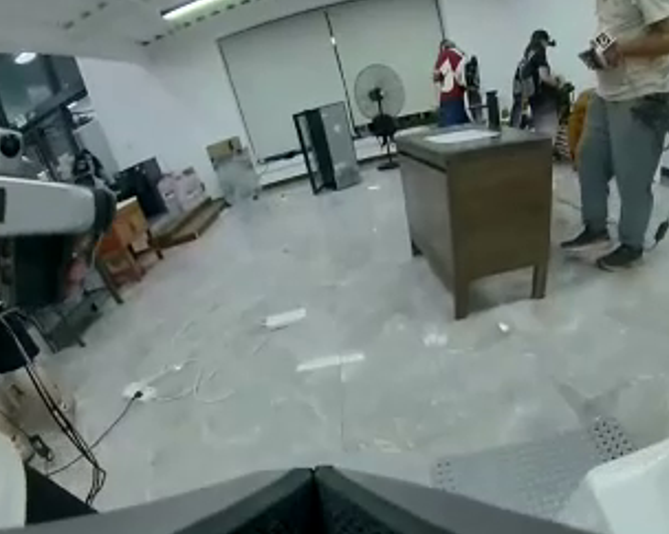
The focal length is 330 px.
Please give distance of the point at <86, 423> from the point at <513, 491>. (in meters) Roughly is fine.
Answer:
Roughly 1.9m.
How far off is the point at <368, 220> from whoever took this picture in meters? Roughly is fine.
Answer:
Roughly 2.9m.
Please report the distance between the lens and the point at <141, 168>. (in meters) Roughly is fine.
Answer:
Roughly 4.6m.
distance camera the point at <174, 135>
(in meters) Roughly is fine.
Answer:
Roughly 5.0m.
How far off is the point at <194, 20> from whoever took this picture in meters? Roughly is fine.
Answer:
Roughly 4.1m.
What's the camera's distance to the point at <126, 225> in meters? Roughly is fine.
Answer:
Roughly 3.0m.
